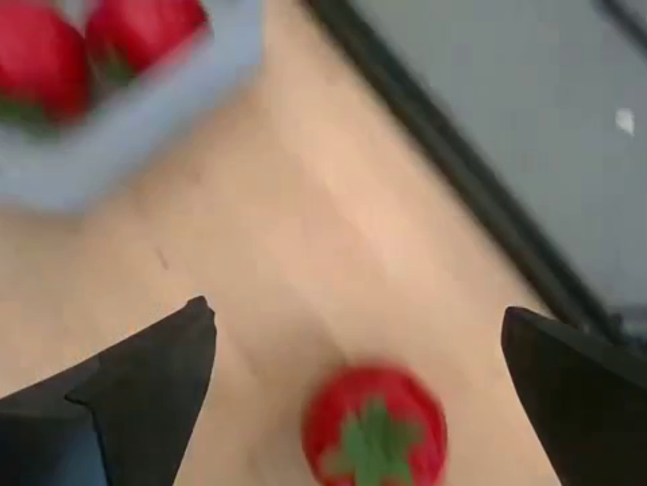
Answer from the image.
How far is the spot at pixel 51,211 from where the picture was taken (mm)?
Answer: 247 mm from the camera.
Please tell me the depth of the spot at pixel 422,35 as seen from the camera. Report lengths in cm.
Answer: Around 27.8 cm.
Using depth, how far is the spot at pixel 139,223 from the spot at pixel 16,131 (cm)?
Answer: About 9.0 cm, straight-line.
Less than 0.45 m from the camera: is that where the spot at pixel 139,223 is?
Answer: yes
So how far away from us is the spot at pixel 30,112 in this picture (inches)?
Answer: I'd estimate 9.3 in.
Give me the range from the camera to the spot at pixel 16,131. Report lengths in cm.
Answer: 25.4 cm.
